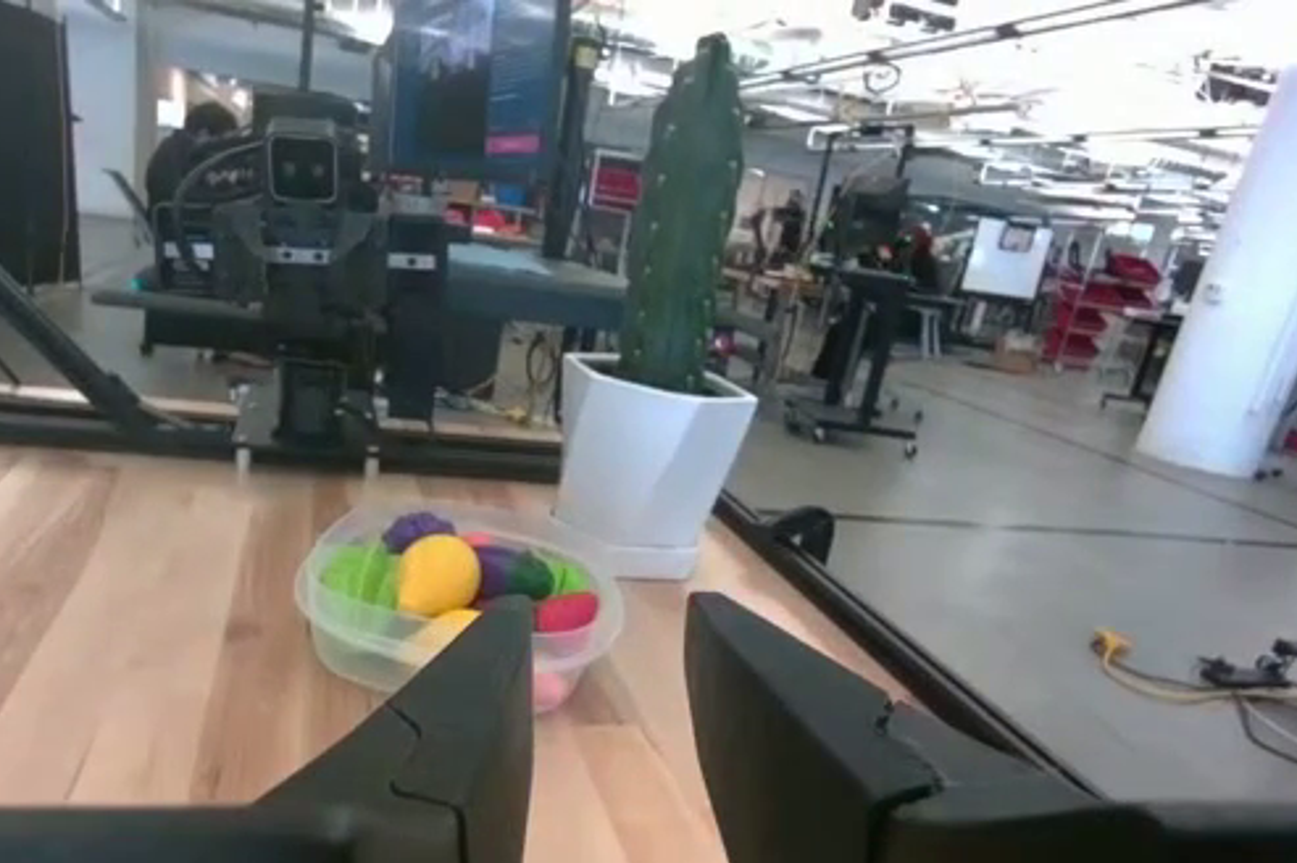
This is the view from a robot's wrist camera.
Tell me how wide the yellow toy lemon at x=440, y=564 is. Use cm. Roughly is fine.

4

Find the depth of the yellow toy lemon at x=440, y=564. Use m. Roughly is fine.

0.44

